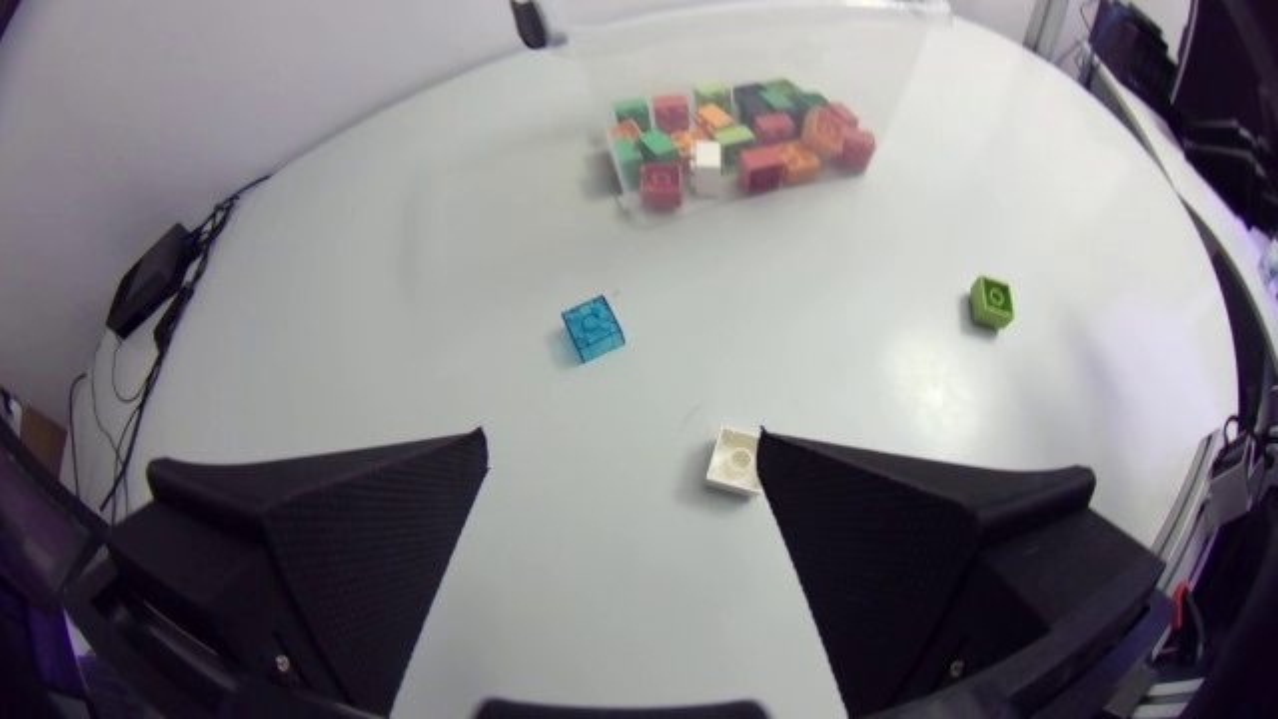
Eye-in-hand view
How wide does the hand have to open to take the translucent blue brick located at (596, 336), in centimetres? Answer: About 3.1 centimetres, judging by the image.
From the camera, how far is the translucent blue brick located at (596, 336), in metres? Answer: It's 0.289 metres away.
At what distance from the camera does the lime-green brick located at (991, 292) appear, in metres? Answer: The camera is 0.258 metres from the lime-green brick located at (991, 292).
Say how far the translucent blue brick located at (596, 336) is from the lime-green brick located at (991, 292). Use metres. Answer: Around 0.300 metres.
